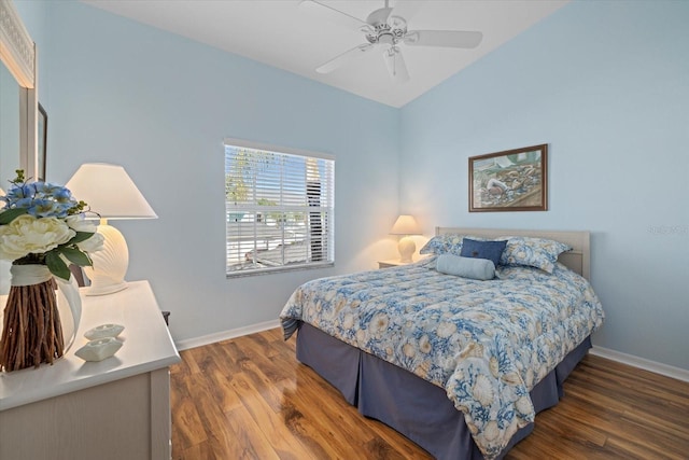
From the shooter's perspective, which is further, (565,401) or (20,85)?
(565,401)

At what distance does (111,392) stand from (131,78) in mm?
2657

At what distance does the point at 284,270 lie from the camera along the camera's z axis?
3467 mm

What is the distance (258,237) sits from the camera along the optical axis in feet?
10.8

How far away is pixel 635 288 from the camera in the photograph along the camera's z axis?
2.53 metres

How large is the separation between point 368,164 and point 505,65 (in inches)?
73.3

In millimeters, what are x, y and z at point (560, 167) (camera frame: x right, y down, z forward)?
(2063, -597, 2918)

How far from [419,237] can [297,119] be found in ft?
7.27

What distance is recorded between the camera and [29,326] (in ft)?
2.57

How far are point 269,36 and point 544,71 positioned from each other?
266 centimetres

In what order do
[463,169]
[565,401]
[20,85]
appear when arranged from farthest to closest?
[463,169]
[565,401]
[20,85]

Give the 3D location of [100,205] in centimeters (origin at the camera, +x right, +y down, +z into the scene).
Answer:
(-115, -12, 145)

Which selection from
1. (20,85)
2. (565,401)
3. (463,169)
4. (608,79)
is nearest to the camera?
(20,85)

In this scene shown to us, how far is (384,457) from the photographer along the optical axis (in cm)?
155

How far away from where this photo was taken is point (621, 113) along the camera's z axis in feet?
8.40

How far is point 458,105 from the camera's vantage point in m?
3.73

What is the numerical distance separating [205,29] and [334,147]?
5.63ft

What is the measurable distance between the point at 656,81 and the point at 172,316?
14.6ft

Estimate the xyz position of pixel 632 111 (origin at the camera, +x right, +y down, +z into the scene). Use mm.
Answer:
(2367, -973, 2510)

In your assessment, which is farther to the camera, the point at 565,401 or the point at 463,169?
the point at 463,169

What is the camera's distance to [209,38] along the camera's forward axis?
2785mm

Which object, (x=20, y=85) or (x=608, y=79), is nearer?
(x=20, y=85)

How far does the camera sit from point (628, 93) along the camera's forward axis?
253 centimetres
